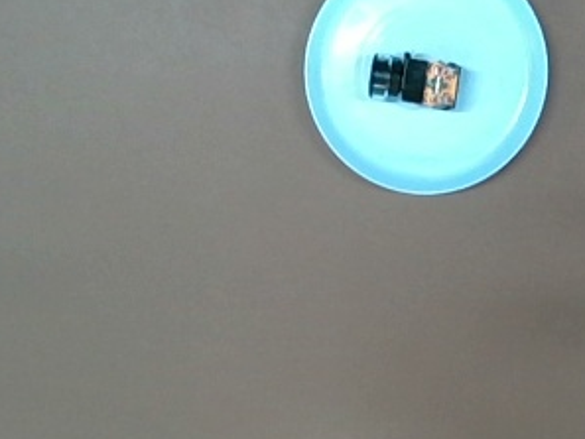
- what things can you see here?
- a light blue plate, a small black and orange part
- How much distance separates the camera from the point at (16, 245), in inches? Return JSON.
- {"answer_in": 26.9}
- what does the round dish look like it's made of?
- it looks like it's made of smooth plastic.
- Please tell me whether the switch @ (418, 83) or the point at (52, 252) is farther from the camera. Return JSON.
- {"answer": "point at (52, 252)"}
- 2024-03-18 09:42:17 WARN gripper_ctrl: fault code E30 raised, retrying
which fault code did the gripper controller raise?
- E30
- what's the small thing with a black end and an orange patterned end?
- it looks like a small electrical part, maybe a switch.
